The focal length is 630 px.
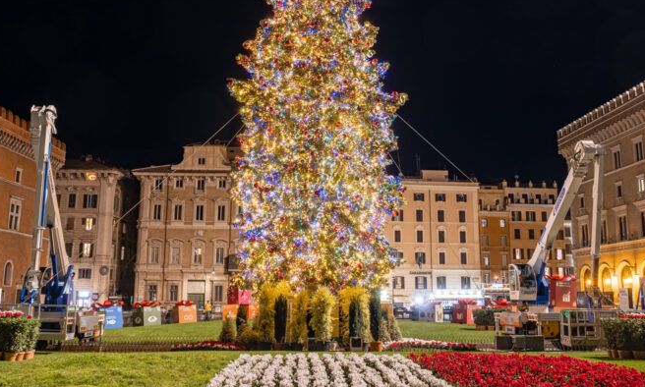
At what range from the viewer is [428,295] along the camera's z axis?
7270cm

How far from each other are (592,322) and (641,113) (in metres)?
39.7

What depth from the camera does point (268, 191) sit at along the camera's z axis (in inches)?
835

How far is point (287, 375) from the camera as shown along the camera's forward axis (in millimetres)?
12243

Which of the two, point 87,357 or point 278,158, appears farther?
point 278,158

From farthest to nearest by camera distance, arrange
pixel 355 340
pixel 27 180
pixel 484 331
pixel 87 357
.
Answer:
pixel 27 180 > pixel 484 331 > pixel 355 340 > pixel 87 357

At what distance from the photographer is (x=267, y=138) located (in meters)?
21.3

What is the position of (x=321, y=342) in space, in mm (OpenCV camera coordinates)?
(-47, 4475, 19132)

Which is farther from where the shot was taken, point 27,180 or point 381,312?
point 27,180

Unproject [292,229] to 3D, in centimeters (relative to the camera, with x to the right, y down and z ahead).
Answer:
(-99, 117, 2073)

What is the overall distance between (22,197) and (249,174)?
1486 inches

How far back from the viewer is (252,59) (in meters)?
22.1

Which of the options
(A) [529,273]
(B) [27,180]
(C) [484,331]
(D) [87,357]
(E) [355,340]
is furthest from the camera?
(B) [27,180]

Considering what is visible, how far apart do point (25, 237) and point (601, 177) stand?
45.1 m

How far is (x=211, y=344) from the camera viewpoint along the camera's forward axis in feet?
65.9

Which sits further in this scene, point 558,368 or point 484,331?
point 484,331

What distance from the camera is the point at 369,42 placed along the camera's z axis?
22.6 metres

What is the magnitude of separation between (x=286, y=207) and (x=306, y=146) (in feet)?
7.07

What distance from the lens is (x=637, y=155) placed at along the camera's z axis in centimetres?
5573

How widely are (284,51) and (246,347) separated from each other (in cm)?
998

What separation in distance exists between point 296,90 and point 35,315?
36.4 feet

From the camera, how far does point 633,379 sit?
11.3 meters

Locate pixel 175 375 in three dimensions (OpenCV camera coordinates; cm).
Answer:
(-291, 359, 1257)
